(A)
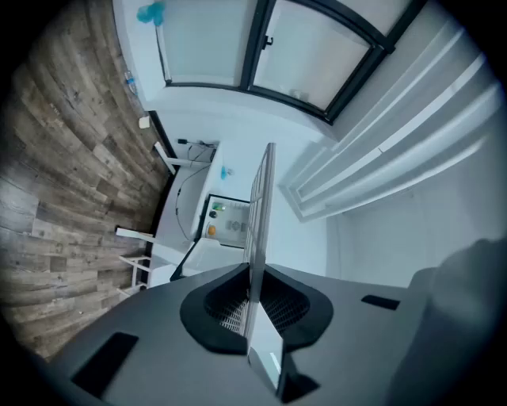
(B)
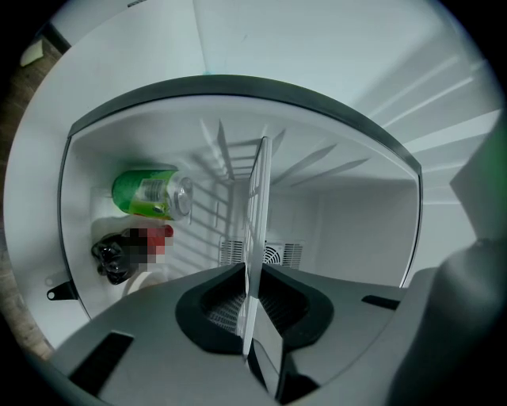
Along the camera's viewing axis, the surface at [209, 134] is 7.9 cm out.
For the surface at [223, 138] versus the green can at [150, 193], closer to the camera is the surface at [223, 138].
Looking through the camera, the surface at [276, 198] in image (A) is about 171.9 cm away.
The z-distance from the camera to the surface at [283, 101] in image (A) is 84.1 cm.
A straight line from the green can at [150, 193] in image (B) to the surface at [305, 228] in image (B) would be 30.4 cm long.
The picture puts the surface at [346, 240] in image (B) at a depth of 18.8 cm.
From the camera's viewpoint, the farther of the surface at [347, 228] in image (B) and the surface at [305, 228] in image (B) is the surface at [305, 228] in image (B).
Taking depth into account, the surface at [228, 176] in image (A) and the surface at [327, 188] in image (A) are 130.4 cm apart.
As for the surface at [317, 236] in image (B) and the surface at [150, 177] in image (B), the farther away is the surface at [317, 236] in image (B).
